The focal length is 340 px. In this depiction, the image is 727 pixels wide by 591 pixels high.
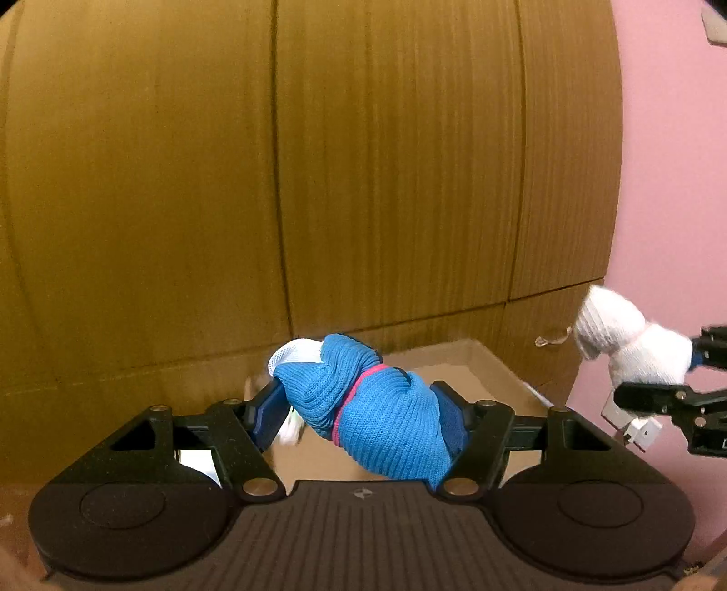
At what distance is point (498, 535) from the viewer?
1.77 inches

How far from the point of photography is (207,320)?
32.1 cm

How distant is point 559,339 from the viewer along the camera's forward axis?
575mm

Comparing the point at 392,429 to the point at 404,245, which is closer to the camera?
the point at 392,429

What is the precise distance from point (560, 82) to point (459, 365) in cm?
44.8

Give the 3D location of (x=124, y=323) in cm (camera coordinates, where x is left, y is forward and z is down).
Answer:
(25.0, 28.6, 1.8)

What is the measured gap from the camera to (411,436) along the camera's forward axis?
0.11 meters

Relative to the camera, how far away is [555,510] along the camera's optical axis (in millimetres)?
47

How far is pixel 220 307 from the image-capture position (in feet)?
1.05

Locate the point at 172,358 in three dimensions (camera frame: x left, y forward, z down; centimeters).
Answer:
(20.8, 32.2, 5.7)

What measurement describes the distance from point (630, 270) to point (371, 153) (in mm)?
549

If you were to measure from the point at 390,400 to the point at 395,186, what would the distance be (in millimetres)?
273

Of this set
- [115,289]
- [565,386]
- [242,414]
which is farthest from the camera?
[565,386]

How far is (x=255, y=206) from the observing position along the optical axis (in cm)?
29.7

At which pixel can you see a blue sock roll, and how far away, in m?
(377, 413), 0.113 m

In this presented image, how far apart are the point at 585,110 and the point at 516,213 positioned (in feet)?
0.81

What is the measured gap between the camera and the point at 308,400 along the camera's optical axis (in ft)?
0.39
